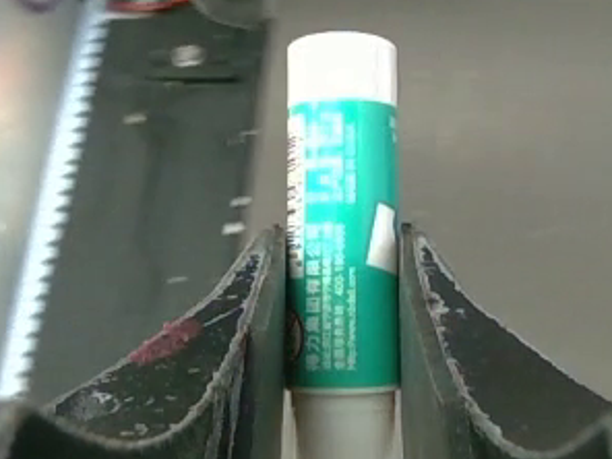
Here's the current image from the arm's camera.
Operator: Depth estimate for the green-and-white glue stick seen at <340, 158>, please.
A. 13.3 cm B. 24.0 cm C. 43.3 cm
Robot: A
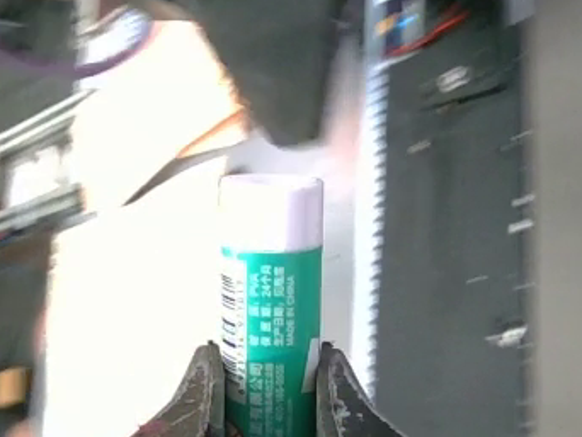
Operator: Depth estimate for the spot at <351, 90>, please.
A. 39.0 cm B. 55.0 cm
Robot: B
